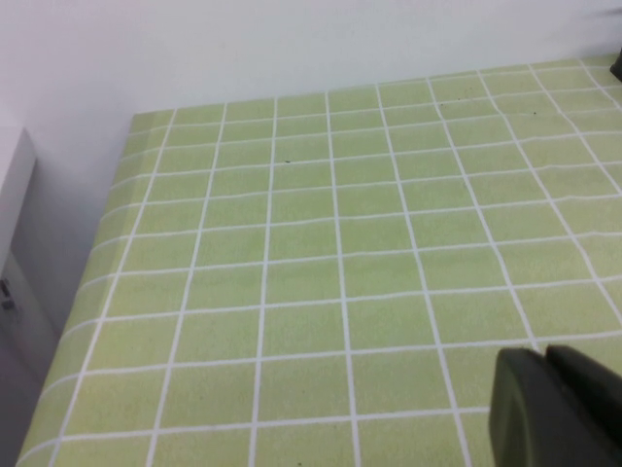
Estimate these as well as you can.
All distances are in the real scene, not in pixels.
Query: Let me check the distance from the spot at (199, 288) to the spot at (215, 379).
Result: Roughly 7.7 centimetres in a straight line.
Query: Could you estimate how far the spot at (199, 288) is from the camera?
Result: The depth is 38.2 centimetres.
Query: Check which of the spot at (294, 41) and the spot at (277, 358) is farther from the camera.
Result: That would be the spot at (294, 41).
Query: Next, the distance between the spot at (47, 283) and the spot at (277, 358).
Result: Around 49.7 centimetres, point to point.
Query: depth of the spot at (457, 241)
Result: Close to 39.5 centimetres.
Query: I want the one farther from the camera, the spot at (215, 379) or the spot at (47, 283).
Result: The spot at (47, 283) is deeper.
